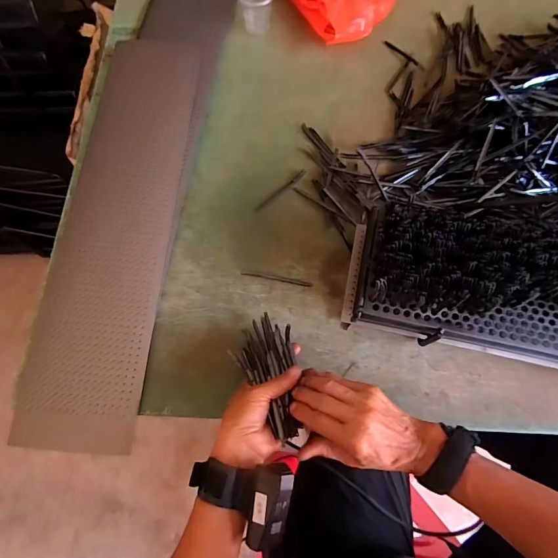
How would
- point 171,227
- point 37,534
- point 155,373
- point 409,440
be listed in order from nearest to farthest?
point 409,440
point 155,373
point 171,227
point 37,534

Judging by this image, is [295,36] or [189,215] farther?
[295,36]

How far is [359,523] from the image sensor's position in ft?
1.455

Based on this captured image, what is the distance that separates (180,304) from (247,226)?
14.6 centimetres

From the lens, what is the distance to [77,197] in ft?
1.681

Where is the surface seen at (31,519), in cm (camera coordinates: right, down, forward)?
(-60.5, 58.9, 89.6)

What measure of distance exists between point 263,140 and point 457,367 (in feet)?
1.387

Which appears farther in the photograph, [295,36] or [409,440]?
[295,36]

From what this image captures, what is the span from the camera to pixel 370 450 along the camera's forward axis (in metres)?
0.330

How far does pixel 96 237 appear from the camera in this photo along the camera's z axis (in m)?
0.492

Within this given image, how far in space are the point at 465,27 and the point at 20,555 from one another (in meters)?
1.454

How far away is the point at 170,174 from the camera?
531 mm

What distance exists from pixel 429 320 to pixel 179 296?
313mm

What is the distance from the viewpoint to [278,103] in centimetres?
59.6

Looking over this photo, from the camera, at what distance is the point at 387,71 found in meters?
0.609

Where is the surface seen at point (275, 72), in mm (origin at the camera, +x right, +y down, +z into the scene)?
(-6, -349, 619)

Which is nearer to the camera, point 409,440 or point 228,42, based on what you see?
point 409,440

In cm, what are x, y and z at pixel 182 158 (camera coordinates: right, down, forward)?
(-14.2, -17.7, 53.9)

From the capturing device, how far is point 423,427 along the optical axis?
0.360m

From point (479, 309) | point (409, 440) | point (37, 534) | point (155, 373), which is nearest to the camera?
point (409, 440)

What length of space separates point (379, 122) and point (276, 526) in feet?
1.824

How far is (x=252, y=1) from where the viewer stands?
1.963 ft

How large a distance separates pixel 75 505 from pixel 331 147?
1.016m
